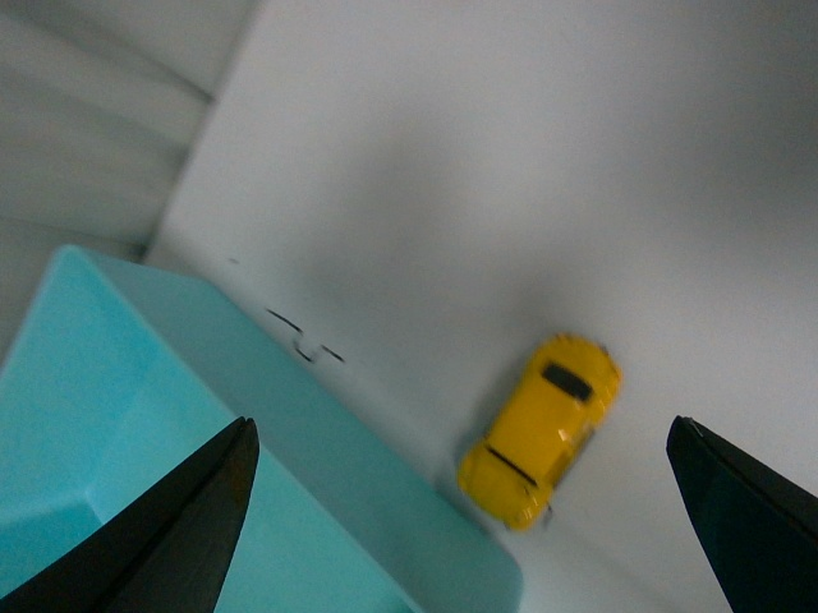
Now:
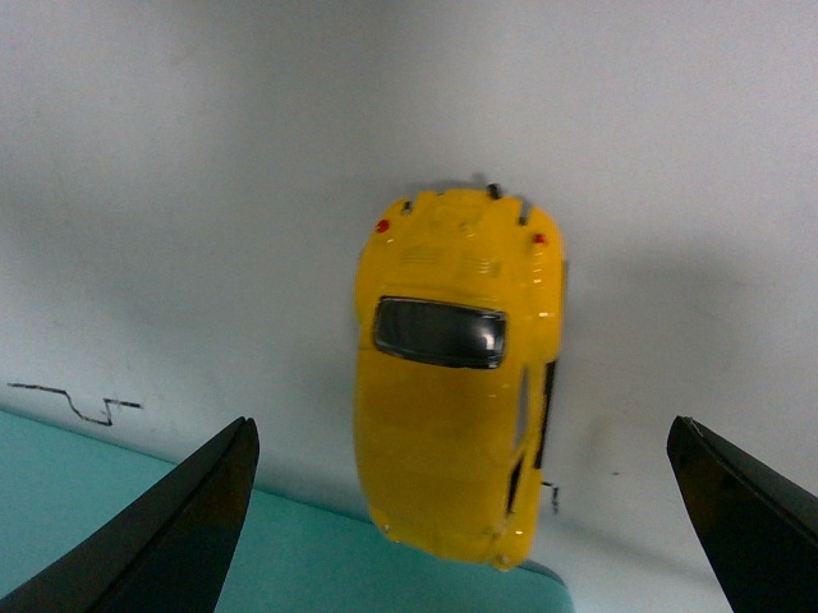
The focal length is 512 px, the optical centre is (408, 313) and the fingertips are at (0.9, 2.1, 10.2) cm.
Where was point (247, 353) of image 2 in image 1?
[436, 363]
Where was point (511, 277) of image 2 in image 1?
[598, 382]
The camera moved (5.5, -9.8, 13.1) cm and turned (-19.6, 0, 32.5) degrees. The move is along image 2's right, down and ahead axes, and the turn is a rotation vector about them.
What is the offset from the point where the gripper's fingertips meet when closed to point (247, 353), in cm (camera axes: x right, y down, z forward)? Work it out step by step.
In image 1: (436, 363)
Lens distortion: small
With the camera's turn undone = (436, 363) rotated by (19.6, 0, -32.5) degrees = (410, 171)
Shift in y = 171 - 353 = -182 px
Pixels from centre = 171 - 313 = -142 px
Depth = (focal length · move down - pixels from centre · move ahead) / shift = (512 · (-9.8) - (-142) · 13.1) / (-182) = (-5017.6 - (-1860.2)) / (-182) = -3157.4 / (-182) = 17.3 cm
Right of the camera = (x - centre x) · depth / focal length = (247 - 408) · 17.3 / 512 = -5.4 cm
Down from the camera = (y - centre y) · depth / focal length = (353 - 313) · 17.3 / 512 = 1.4 cm
From the fingertips = (right, down, depth) - fingertips = (-5.4, 1.4, 17.3) - (0.9, 2.1, 10.2) = (-6.3, -0.7, 7.1) cm
Between the fingers? no
